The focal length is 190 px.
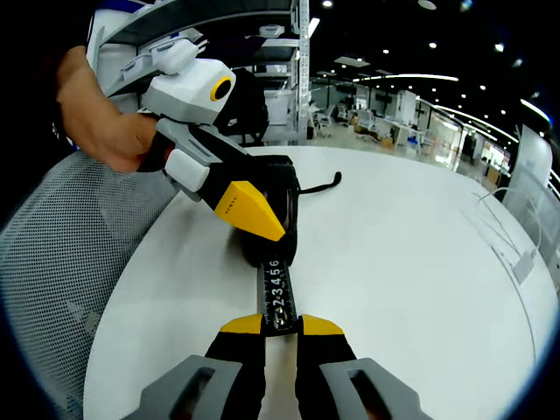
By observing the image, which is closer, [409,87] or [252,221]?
[252,221]

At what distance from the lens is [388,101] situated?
4.039 m

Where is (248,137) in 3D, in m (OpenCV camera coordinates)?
(-0.214, -0.540, 1.085)

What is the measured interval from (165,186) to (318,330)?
32.7 centimetres

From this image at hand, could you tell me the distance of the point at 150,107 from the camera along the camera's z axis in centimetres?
10.7

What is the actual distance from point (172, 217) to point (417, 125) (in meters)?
5.859

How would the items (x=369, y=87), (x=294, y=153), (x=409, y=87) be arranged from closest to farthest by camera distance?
(x=294, y=153) < (x=409, y=87) < (x=369, y=87)

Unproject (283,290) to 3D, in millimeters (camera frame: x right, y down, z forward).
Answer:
(0, 51, 132)

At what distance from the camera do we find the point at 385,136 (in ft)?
11.602

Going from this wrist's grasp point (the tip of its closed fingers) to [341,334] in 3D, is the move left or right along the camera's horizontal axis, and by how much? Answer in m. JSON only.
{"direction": "right", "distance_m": 0.026}

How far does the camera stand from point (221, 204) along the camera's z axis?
13.2 cm

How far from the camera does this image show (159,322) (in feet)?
0.382

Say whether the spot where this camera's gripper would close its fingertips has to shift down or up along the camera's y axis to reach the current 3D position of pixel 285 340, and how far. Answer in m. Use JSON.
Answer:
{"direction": "down", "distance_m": 0.024}

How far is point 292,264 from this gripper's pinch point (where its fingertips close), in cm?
5.3

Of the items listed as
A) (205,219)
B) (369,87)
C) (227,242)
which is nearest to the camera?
(227,242)

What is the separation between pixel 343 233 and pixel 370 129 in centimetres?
468.2

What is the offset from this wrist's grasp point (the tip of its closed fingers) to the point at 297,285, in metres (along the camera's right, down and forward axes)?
(0.009, -0.007, 0.030)

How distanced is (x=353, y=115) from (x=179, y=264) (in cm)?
542.4

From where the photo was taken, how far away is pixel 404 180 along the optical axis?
0.335m

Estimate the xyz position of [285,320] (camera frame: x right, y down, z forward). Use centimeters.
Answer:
(0.2, 6.4, 11.0)

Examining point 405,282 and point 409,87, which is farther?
point 409,87

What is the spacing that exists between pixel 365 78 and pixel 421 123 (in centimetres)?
212.6

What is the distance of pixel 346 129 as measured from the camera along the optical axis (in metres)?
4.136

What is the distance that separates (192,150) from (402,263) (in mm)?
226

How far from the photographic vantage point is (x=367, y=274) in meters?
0.162

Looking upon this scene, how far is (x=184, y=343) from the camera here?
106 mm

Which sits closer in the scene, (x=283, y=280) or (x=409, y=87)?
(x=283, y=280)
